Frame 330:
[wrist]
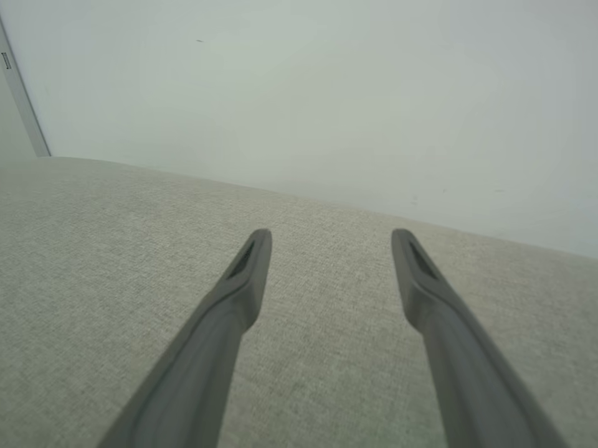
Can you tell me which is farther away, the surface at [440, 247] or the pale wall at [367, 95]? The pale wall at [367, 95].
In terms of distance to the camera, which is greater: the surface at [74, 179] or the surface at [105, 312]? The surface at [74, 179].
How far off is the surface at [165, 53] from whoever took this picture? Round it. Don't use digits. Fifty-six centimetres.
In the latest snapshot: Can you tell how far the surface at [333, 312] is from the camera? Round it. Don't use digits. Sixteen centimetres.
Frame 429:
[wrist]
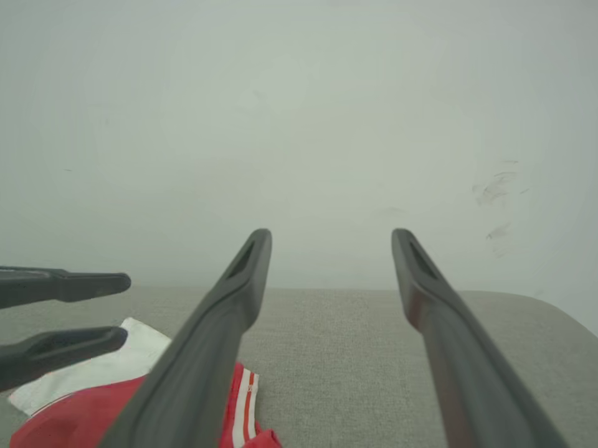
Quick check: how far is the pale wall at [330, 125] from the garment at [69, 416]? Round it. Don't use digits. Fifty-one centimetres.
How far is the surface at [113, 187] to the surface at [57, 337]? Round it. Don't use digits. Sixty centimetres.
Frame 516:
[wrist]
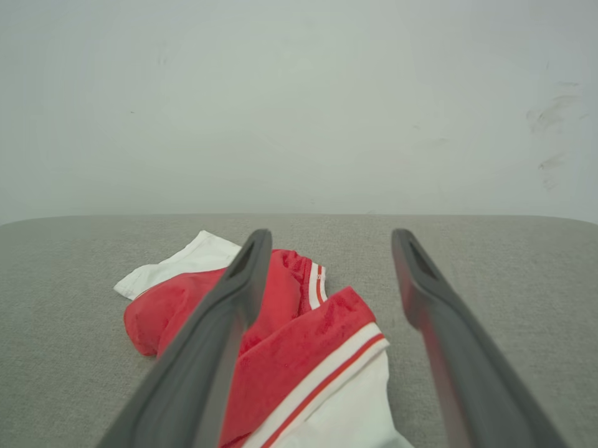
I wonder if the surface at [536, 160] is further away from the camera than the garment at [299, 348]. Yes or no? Yes.
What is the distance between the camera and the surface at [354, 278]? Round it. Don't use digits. Thirty-one centimetres.
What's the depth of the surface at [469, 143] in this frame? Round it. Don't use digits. Fifty-six centimetres.
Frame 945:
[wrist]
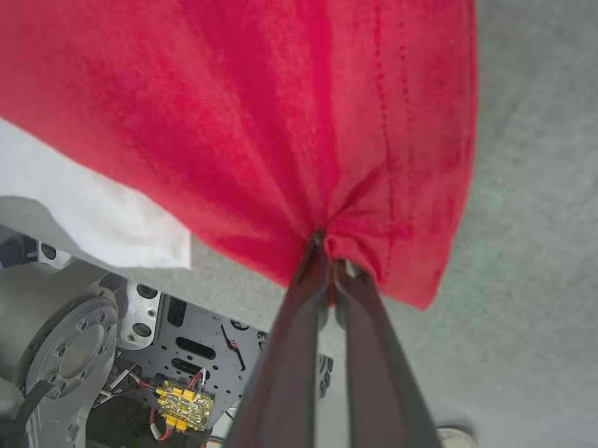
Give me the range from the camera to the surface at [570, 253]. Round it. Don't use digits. Nine centimetres.
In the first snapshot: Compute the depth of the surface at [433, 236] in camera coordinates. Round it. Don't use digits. Twenty-four centimetres.
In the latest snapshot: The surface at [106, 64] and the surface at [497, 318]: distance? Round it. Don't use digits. Sixteen centimetres.
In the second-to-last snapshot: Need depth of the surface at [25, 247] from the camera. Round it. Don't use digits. Forty-eight centimetres.
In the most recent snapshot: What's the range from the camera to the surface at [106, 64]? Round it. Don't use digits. Ten centimetres.
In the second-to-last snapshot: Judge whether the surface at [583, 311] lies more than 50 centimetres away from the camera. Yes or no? No.
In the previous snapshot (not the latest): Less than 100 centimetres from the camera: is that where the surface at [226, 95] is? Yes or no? Yes.
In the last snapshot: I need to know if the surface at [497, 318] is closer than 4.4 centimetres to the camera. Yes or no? No.
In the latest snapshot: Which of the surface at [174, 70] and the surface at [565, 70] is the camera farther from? The surface at [174, 70].
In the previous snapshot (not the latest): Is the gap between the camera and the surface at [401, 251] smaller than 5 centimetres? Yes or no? No.
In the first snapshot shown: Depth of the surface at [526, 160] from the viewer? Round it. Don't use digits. Thirty-six centimetres.
